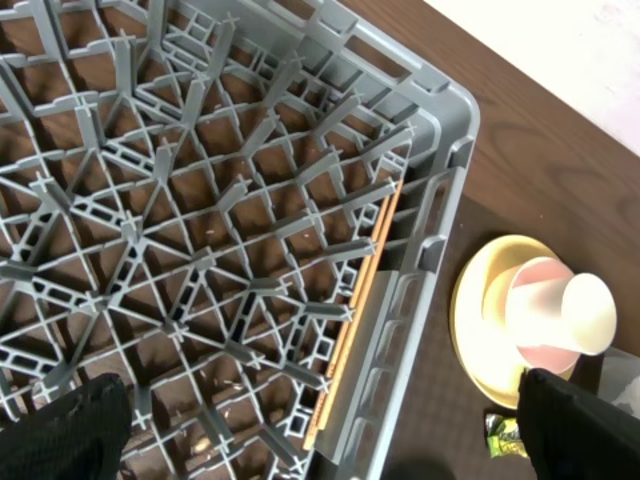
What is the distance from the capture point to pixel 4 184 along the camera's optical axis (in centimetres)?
30.7

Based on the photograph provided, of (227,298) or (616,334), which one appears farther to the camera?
(616,334)

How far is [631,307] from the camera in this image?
574mm

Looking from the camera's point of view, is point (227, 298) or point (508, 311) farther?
point (508, 311)

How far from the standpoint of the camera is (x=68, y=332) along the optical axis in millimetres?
314

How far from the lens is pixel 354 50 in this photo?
0.38m

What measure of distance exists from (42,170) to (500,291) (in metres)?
0.42

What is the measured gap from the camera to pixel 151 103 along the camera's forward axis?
0.35 meters

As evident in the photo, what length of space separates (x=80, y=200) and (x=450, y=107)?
0.32 m

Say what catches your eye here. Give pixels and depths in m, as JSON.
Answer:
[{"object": "chopsticks", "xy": [355, 320], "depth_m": 0.384}]

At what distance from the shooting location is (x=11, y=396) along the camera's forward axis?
292 millimetres

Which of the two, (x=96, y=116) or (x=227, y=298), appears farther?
(x=227, y=298)

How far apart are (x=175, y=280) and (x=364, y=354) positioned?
6.53 inches

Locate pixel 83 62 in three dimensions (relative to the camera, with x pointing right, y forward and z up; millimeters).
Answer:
(-187, 339, 141)

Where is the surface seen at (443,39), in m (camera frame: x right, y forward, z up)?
(0.145, 0.507, 0.235)

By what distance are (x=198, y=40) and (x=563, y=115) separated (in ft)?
1.55

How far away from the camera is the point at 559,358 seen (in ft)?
1.48

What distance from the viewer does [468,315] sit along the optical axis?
17.86 inches
